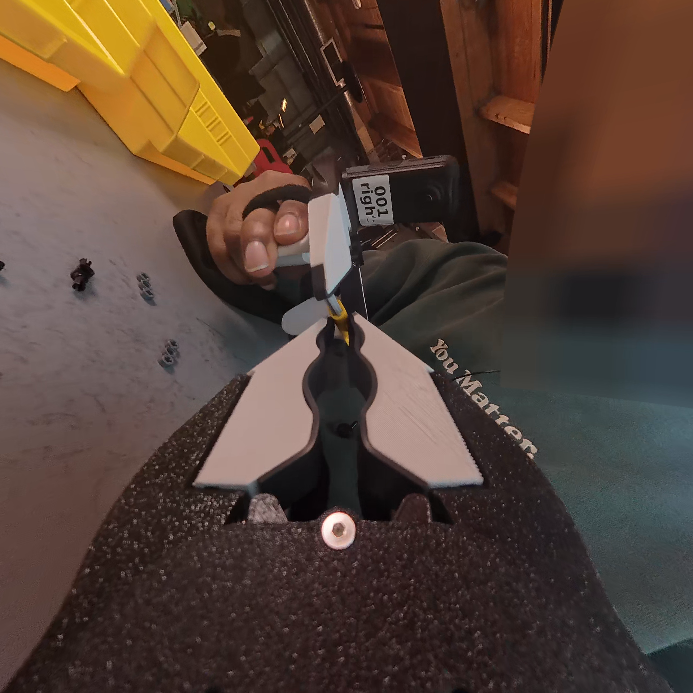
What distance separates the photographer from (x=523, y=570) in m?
0.047

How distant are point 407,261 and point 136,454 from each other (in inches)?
14.80

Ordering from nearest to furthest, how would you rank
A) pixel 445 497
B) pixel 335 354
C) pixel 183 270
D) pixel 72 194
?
pixel 445 497, pixel 72 194, pixel 183 270, pixel 335 354

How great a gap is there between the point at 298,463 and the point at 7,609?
9.5 centimetres

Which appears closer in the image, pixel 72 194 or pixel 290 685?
pixel 290 685

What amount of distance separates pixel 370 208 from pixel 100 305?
0.200 metres

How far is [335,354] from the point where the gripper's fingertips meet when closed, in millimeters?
175

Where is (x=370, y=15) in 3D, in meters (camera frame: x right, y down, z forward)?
(0.344, -4.669, 4.104)

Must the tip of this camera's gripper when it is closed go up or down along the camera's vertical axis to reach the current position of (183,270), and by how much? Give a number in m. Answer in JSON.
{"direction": "up", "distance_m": 0.054}

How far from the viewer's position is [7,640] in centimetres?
7.8

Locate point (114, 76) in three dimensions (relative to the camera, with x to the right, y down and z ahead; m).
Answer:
(-0.204, -0.237, 0.256)

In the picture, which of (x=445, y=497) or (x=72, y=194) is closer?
(x=445, y=497)

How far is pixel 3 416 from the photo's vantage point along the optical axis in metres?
0.103

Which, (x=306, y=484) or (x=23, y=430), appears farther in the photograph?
(x=23, y=430)

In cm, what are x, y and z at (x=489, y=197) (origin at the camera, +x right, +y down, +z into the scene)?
(217.2, -226.0, 442.3)

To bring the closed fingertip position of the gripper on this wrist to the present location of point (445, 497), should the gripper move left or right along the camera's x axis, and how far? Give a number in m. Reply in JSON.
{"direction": "right", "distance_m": 0.021}

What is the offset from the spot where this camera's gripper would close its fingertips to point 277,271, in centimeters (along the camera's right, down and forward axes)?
(-5.7, -4.7, 8.7)

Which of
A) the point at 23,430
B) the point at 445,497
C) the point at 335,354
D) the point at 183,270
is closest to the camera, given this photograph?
the point at 445,497

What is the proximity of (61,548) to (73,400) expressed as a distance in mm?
57

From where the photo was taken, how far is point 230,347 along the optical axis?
255 millimetres

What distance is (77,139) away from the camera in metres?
0.237

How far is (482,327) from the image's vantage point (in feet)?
1.001

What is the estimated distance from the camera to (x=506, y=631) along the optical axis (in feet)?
0.135

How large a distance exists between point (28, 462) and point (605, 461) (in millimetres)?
320

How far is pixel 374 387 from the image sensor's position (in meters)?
0.093

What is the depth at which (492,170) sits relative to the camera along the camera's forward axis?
13.750ft

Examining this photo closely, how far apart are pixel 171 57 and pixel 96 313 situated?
0.896 feet
